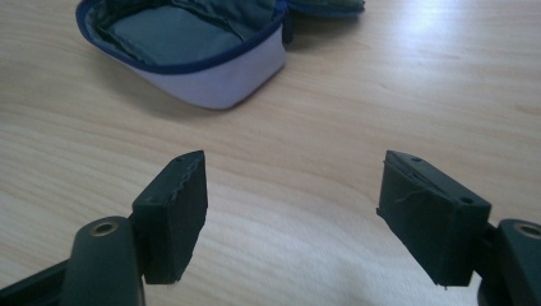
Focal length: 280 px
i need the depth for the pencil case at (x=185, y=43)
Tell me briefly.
About 27.6 centimeters.
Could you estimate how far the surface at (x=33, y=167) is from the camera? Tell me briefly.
Approximately 20.5 centimeters.
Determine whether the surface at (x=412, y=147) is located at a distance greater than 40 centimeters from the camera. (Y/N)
N
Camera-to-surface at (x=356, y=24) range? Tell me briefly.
Approximately 27.7 centimeters.
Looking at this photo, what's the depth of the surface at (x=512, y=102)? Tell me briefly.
It's roughly 19.4 centimeters from the lens.
